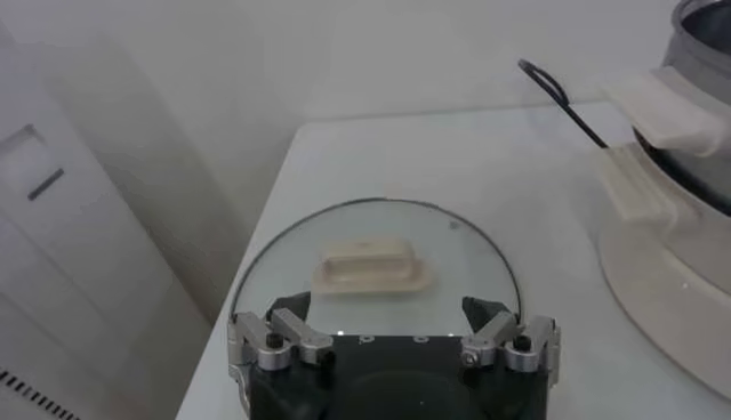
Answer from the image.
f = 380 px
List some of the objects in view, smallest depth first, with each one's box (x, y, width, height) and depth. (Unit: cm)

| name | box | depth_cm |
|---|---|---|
| white appliance | [599, 0, 132, 398] | 25.9 |
| glass pot lid | [232, 199, 289, 137] | 38.0 |
| white appliance | [0, 46, 210, 374] | 52.2 |

